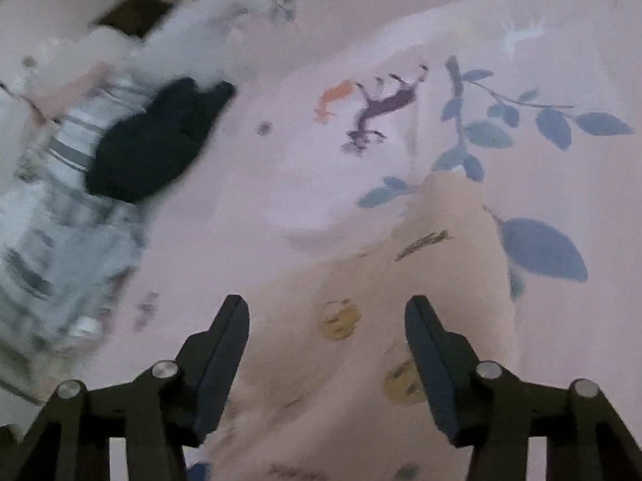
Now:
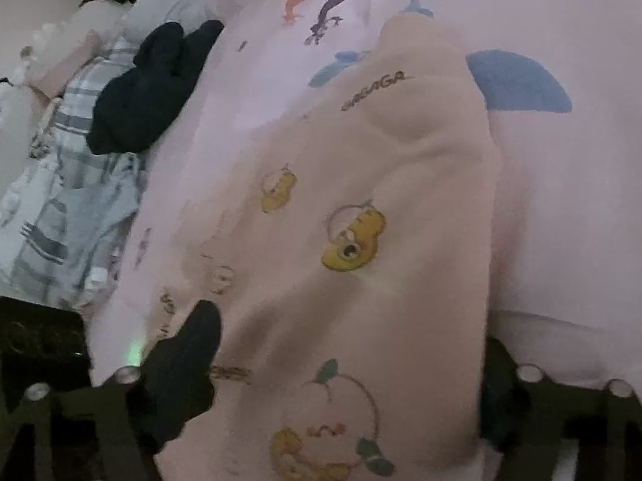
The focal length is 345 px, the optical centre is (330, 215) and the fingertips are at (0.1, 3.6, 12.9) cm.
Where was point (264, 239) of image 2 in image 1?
[329, 363]
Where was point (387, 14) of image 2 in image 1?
[434, 149]
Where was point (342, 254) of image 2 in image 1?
[405, 391]
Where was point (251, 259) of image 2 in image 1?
[316, 380]
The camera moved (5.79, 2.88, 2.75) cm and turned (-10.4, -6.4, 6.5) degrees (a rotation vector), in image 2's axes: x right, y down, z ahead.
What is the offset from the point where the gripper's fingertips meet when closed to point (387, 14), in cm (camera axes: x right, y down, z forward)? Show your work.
Same point in image 1: (434, 149)
Lens distortion: large, but it mostly cancels out here
Corrected for the turn = (434, 149) rotated by (10.4, 6.4, -6.5) degrees = (472, 62)
Shift in x = 472 − 387 = 85 px
Pixels from centre = 472 − 330 = 142 px
Depth = (focal length × move right − pixels from centre × move ahead) / shift = (345 × 5.79 − 142 × 2.75) / 85 = (1997.55 − 390.5) / 85 = 1607.05 / 85 = 18.9 cm
Right of the camera ≈ 3.6 cm
Down from the camera ≈ -12.7 cm
Offset = (right, down, depth) − fingertips = (3.6, -12.7, 18.9) − (0.1, 3.6, 12.9) = (3.5, -16.3, 6.0) cm
Would closing now pinch that exact spot? no
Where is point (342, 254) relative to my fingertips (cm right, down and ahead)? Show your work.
Same point in image 1: (405, 391)
Lens distortion: too large to triangulate
Estimated depth ≈ 11.0 cm
Right of the camera = (x − centre x) × depth / focal length = (342 − 330) × 11.0 / 345 = 0.4 cm
Down from the camera = (y − centre y) × depth / focal length = (254 − 215) × 11.0 / 345 = 1.2 cm
Offset = (right, down, depth) − fingertips = (0.4, 1.2, 11.0) − (0.1, 3.6, 12.9) = (0.3, -2.4, -1.9) cm
Would closing now pinch that exact spot? no
